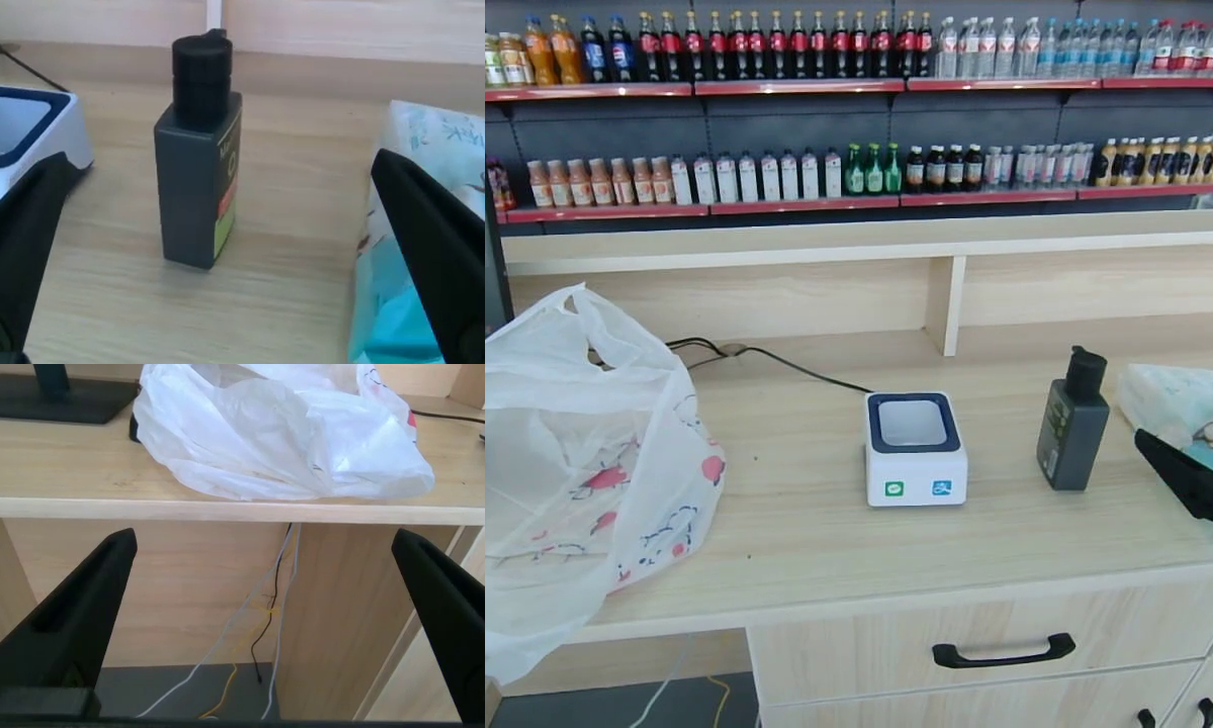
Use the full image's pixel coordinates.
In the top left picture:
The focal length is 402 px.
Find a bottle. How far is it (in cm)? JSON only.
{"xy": [198, 169], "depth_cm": 21.3}
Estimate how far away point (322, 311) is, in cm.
23.6
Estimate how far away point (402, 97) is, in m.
0.455
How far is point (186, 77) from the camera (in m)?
0.200
